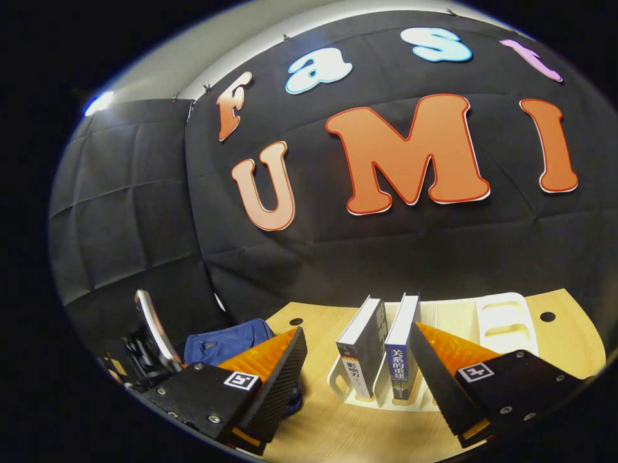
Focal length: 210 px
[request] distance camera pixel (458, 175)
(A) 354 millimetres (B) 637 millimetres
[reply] A
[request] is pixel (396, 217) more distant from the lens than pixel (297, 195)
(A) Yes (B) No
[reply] B
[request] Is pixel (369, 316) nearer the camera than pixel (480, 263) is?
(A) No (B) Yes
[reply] B
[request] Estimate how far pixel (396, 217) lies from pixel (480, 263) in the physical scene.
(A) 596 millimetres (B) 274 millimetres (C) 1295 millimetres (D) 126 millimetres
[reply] B
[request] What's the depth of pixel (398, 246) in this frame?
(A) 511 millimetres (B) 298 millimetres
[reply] A
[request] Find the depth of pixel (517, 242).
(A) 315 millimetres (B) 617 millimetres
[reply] A
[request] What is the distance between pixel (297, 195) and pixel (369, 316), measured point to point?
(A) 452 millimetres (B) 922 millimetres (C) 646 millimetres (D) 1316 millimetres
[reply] A
